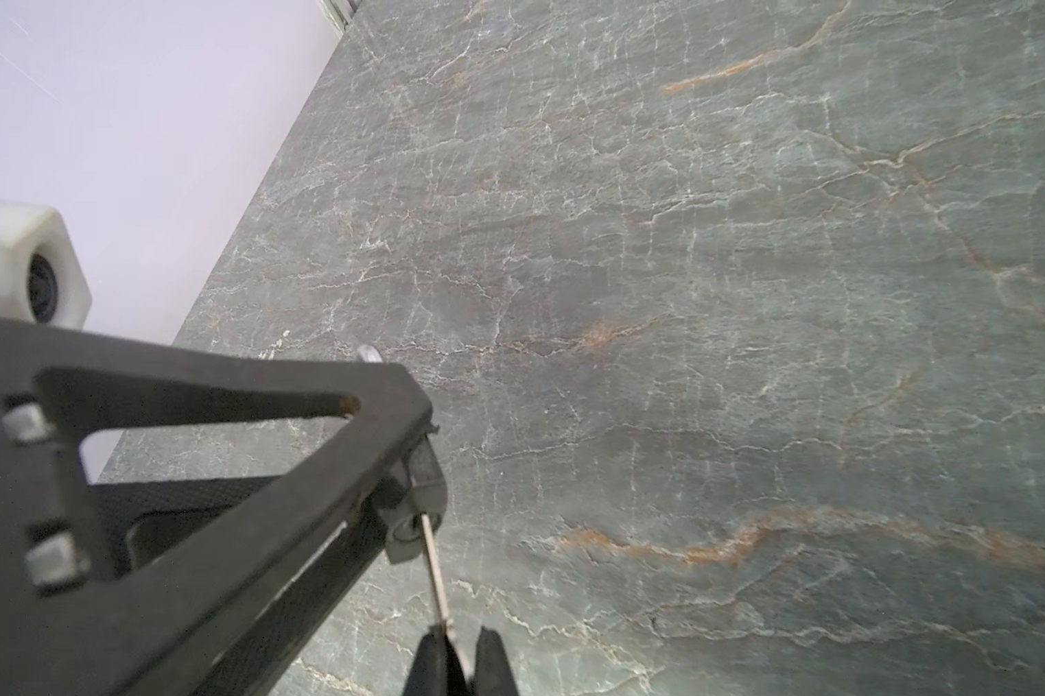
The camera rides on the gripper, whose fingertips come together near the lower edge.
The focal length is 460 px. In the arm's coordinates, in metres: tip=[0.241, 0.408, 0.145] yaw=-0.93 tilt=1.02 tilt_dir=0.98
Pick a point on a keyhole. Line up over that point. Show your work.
Keyhole: pixel (412, 526)
Going straight down, the gripper lands at: (450, 659)
Error right in the picture ≈ -0.006 m
Error up in the picture ≈ 0.025 m
Picture right, in the arm's axes = (cos(yaw), sin(yaw)) = (cos(-0.93), sin(-0.93)) = (0.598, -0.802)
Picture up, in the arm's axes = (-sin(yaw), cos(yaw)) = (0.802, 0.598)
Move = error right * picture right + error up * picture up = -0.006 * (0.598, -0.802) + 0.025 * (0.802, 0.598) = (0.016, 0.020) m
Target = tip + move = (0.241, 0.408) + (0.016, 0.020) = (0.257, 0.428) m
Distance to move = sqrt(0.016^2 + 0.020^2) = 0.026 m
Already lined up (within 0.02 m)? 0.026 >= 0.02, so no
